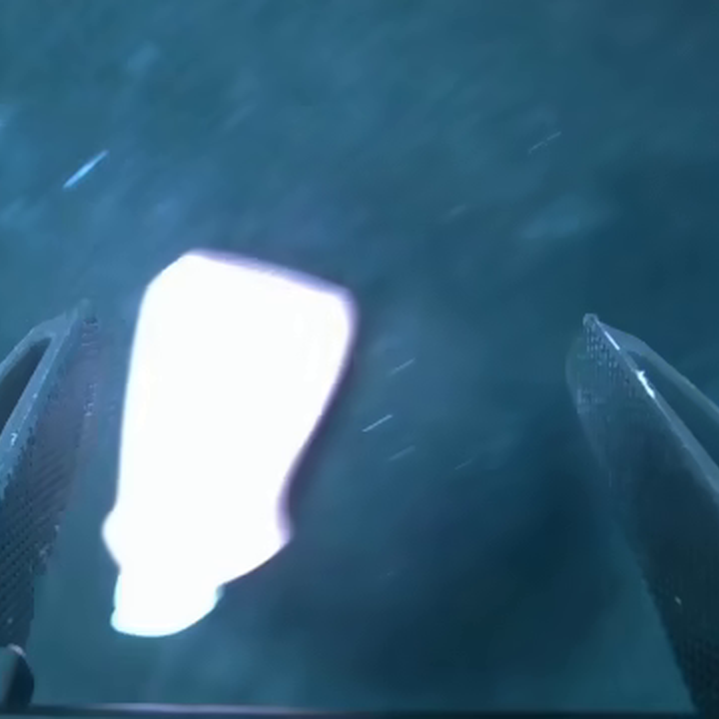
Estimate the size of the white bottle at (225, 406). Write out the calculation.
Physical size: about 12.3 cm
Edge pixels: (169, 633), (261, 265)
Size in pixels = sqrt((261 - 169)^2 + (633 - 265)^2) = 379 px
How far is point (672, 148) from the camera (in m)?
0.176
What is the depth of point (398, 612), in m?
0.211
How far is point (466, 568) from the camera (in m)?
0.207
